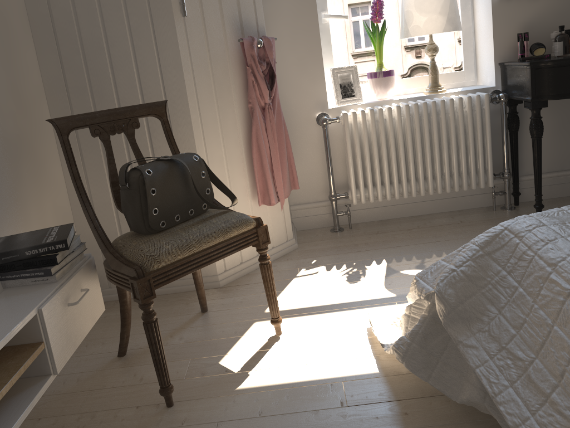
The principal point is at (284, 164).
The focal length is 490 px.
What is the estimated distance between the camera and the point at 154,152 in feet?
7.15

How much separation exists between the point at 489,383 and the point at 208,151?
151 centimetres

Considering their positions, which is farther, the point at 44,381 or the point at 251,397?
the point at 251,397

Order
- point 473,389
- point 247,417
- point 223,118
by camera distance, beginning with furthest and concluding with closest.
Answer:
point 223,118
point 247,417
point 473,389

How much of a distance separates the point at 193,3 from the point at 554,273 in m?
1.73

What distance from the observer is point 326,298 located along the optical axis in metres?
2.04

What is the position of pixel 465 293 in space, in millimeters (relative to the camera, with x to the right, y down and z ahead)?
(452, 324, 1229)

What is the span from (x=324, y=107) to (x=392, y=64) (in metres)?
0.56

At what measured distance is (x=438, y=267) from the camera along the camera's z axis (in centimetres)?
140

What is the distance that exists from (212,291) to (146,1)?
1.30m

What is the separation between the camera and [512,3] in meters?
2.68

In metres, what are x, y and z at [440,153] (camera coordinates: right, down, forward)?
(0.87, -0.06, 2.76)

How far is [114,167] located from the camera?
5.93 feet

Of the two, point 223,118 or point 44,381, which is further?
point 223,118

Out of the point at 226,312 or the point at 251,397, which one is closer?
the point at 251,397

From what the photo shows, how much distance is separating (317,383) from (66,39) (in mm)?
1682

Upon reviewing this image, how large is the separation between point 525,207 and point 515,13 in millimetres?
1084

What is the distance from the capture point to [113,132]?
183cm

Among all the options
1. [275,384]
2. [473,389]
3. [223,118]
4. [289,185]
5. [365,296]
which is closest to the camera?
[473,389]

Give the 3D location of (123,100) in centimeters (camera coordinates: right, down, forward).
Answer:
(-70, -28, 213)

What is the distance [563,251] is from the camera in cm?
105

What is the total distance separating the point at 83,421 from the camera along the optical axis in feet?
4.86

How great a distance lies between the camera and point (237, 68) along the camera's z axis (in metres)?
2.32
